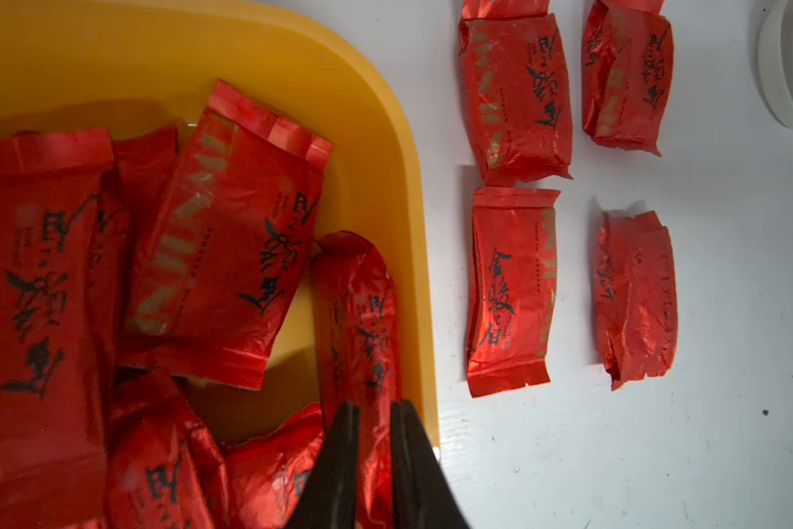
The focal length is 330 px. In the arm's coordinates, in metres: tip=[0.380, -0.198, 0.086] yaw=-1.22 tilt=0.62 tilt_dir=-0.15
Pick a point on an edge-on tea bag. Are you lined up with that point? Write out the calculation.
Edge-on tea bag: pixel (359, 314)
Where the gripper would land if lowered straight down: (367, 398)
Offset right in the picture ~ -0.002 m
Offset up in the picture ~ 0.024 m
Picture right, in the arm's axes = (cos(yaw), sin(yaw)) = (cos(-1.22), sin(-1.22)) = (0.344, -0.939)
Picture up, in the arm's axes = (-sin(yaw), cos(yaw)) = (0.939, 0.344)
Move = offset right * picture right + offset up * picture up = -0.002 * (0.344, -0.939) + 0.024 * (0.939, 0.344) = (0.022, 0.010) m
Target = tip + move = (0.380, -0.198) + (0.022, 0.010) = (0.402, -0.188) m
Length of the move = sqrt(0.022**2 + 0.010**2) = 0.024 m
Lined up (within 0.02 m)? 0.024 >= 0.02, so no
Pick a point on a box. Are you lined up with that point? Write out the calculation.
Box: pixel (343, 69)
Where the gripper would land if lowered straight down: (367, 398)
Offset right in the picture ~ -0.008 m
Offset up in the picture ~ 0.098 m
Picture right, in the arm's axes = (cos(yaw), sin(yaw)) = (cos(-1.22), sin(-1.22)) = (0.344, -0.939)
Picture up, in the arm's axes = (-sin(yaw), cos(yaw)) = (0.939, 0.344)
Move = offset right * picture right + offset up * picture up = -0.008 * (0.344, -0.939) + 0.098 * (0.939, 0.344) = (0.089, 0.041) m
Target = tip + move = (0.380, -0.198) + (0.089, 0.041) = (0.469, -0.157) m
Length of the move = sqrt(0.089**2 + 0.041**2) = 0.098 m
Lined up (within 0.02 m)? 0.098 >= 0.02, so no
